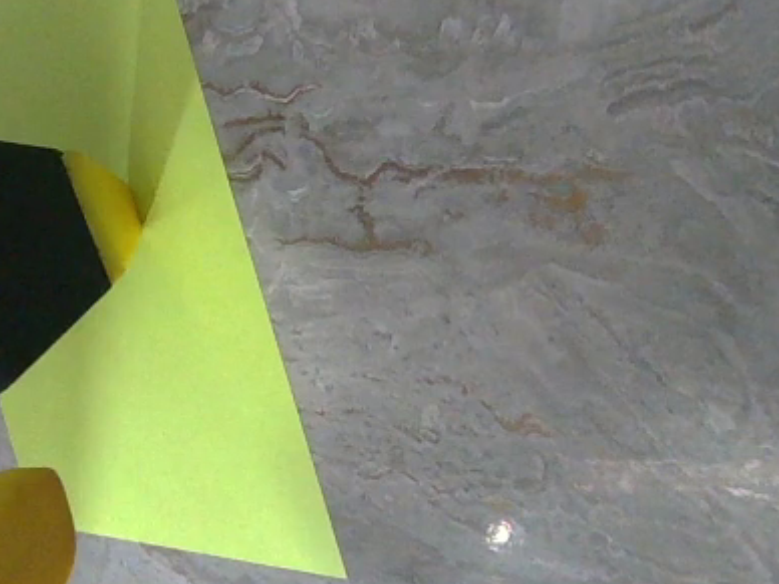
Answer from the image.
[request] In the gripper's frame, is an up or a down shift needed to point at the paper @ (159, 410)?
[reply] Down.
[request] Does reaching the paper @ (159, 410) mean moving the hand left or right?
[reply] Left.
